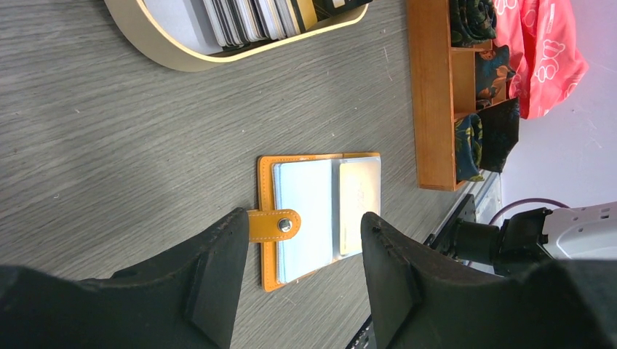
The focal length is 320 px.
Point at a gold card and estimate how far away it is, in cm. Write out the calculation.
Pixel: (359, 170)
Edge pixels: (359, 158), (359, 251)
Size in pixels = 251 - 158 = 93 px
Real size ~ 9.1 cm
Depth = focal length * real size / size in pixels = 320 * 9.1 / 93 = 31.3 cm
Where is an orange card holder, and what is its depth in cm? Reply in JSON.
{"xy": [266, 161], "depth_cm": 23.2}
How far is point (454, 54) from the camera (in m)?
0.41
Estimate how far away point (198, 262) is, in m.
0.08
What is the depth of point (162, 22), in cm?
16.3
